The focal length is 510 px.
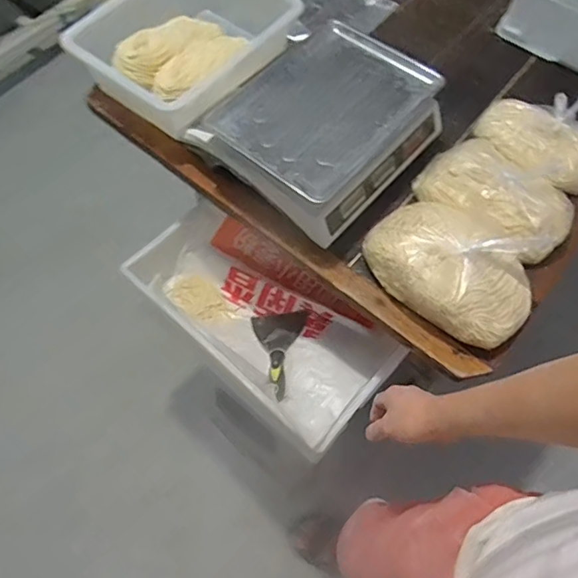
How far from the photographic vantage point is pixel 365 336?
3.297 ft

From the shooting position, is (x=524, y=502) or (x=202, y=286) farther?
(x=202, y=286)

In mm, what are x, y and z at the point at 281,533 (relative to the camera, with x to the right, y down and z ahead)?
(-20, 638, 1343)

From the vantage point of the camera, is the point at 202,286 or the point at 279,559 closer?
the point at 202,286

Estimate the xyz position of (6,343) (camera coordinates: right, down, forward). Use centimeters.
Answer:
(-106.9, 20.4, 196.2)

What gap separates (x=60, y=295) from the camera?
2212mm

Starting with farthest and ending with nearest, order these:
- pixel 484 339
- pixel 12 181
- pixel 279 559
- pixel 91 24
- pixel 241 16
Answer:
1. pixel 12 181
2. pixel 279 559
3. pixel 241 16
4. pixel 91 24
5. pixel 484 339

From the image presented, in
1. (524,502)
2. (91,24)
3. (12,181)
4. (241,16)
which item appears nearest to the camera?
(524,502)

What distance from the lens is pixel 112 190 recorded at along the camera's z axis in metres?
2.350

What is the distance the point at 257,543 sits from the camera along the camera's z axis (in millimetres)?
1337

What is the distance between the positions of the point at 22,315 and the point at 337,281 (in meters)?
1.727

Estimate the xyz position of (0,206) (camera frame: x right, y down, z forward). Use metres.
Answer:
(-1.190, -0.342, 2.133)

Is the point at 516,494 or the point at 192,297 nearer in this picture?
the point at 516,494

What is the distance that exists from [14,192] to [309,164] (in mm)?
1858

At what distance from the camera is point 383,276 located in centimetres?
77.4

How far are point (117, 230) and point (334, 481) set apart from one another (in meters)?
1.562

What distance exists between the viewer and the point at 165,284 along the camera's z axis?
1.081 meters

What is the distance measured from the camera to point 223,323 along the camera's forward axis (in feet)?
3.364

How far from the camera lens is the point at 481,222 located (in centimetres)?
77.5

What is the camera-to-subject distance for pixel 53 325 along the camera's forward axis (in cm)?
214.9

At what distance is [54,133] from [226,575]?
188.2cm

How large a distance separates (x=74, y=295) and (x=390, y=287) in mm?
1817

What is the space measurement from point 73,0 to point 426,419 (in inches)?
86.63
